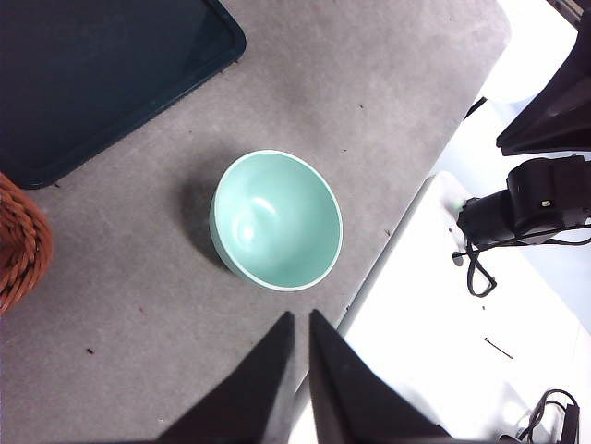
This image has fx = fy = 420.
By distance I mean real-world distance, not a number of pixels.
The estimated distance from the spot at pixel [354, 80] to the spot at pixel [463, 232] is 23.9 cm.
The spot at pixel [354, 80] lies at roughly 52.1 cm from the camera.
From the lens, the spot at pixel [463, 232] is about 54.6 cm away.
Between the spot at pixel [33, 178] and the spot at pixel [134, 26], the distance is 16.7 cm.
